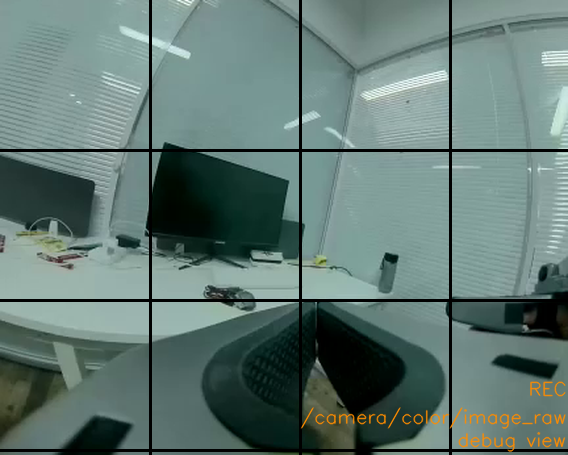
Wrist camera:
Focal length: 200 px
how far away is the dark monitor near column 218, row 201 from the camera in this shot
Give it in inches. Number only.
33.7
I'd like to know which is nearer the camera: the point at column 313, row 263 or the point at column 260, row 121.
point at column 260, row 121
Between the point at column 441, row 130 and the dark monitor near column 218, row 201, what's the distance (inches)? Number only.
47.2
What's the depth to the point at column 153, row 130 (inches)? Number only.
31.0
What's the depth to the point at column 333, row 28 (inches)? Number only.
46.2
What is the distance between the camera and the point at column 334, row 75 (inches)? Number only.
49.5
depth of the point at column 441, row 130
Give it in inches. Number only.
31.3
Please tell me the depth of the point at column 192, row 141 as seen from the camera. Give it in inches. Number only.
35.0
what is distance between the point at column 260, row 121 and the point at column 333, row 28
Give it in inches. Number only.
47.5
